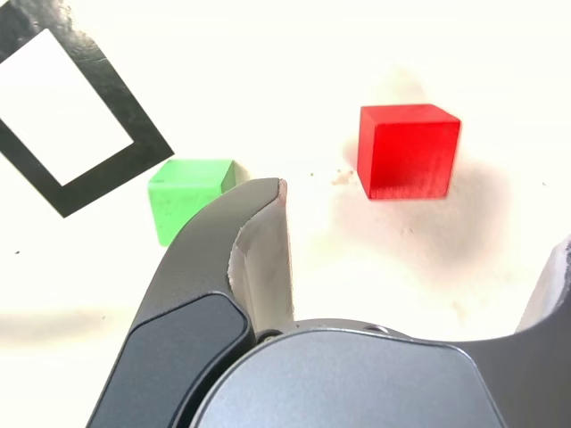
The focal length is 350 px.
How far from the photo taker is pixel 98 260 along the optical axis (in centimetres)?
25.5

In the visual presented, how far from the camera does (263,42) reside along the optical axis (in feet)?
0.598

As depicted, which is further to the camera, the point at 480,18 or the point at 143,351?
the point at 480,18

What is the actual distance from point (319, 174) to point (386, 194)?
51mm

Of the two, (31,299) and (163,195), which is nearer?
(163,195)

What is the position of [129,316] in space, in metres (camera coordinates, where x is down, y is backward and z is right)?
(0.082, -0.280, -0.124)

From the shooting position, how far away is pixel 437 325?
27.3 cm

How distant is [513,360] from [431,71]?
172 mm

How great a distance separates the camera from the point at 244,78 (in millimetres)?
191

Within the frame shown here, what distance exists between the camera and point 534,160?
208 mm

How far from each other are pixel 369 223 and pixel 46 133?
0.210m

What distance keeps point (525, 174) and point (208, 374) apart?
0.749ft

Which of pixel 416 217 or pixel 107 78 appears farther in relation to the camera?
pixel 416 217

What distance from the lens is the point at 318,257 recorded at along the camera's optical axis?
24.7 centimetres

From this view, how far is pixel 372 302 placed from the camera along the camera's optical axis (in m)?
0.264

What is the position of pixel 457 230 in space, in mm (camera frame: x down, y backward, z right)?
(11, -232, 117)

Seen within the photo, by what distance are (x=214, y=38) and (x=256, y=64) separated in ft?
0.082

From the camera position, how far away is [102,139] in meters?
0.211

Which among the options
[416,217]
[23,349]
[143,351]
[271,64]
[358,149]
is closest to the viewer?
[143,351]

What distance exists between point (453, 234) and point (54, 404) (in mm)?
397

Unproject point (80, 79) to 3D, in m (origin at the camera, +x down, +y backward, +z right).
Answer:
(-0.076, -0.194, -0.114)

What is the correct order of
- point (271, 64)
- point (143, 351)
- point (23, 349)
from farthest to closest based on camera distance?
point (23, 349) > point (271, 64) > point (143, 351)

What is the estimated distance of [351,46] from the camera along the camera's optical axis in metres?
0.182
